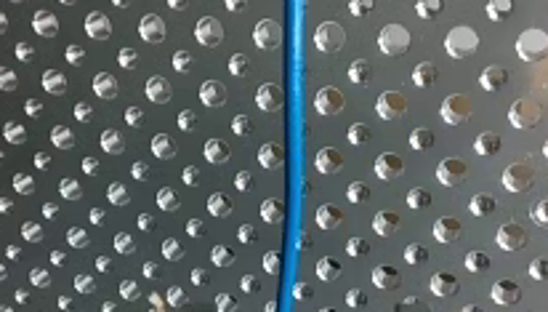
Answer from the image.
The distance from the camera to the spot at x=432, y=30 is 24.1 cm.
Along the camera's viewing axis, the spot at x=493, y=140 is 24.8 cm out.
Relative to the camera, the spot at x=546, y=86 sits at a depth of 23.5 cm.
Along the camera's viewing axis, the spot at x=317, y=300 is 28.4 cm out.
The camera sees the spot at x=192, y=14 at a depth of 26.4 cm.
Measured from the camera, the spot at x=208, y=110 is 27.3 cm away.
As the crow flies, the spot at x=432, y=68 to the spot at x=493, y=140 is 2.9 cm.
